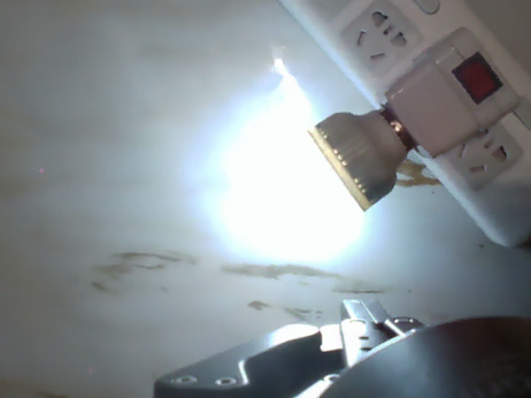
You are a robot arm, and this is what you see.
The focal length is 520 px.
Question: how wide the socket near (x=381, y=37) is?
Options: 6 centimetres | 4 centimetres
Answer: 4 centimetres

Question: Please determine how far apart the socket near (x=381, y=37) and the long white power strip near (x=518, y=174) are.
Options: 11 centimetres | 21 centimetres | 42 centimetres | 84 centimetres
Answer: 11 centimetres

